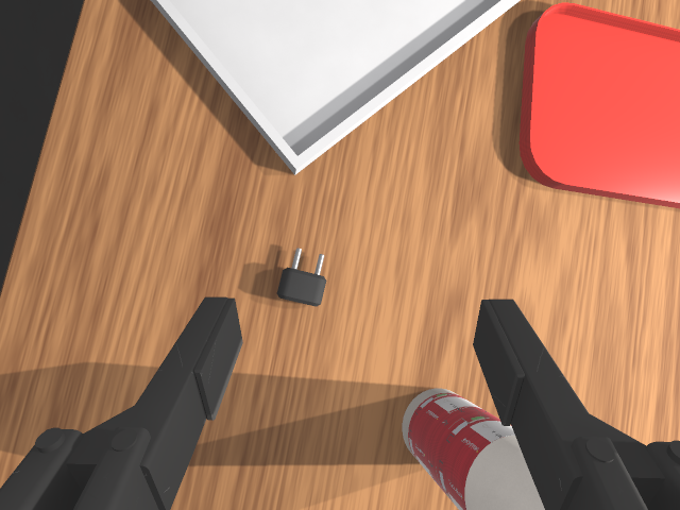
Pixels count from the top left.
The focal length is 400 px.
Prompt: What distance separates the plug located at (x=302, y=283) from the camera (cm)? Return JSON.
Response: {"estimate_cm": 31.0}

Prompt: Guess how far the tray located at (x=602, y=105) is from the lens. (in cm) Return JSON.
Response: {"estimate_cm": 38.9}

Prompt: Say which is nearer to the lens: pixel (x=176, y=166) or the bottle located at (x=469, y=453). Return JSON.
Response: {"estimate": "bottle located at (x=469, y=453)"}

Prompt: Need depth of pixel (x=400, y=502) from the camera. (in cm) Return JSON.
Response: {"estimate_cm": 32.8}

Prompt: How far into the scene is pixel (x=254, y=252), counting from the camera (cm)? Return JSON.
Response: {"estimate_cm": 32.3}

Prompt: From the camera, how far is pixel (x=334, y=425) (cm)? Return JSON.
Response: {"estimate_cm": 32.4}

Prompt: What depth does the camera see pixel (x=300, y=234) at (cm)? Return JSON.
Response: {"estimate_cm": 33.1}

